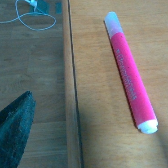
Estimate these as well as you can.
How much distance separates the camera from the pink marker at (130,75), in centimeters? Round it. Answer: About 16 cm.
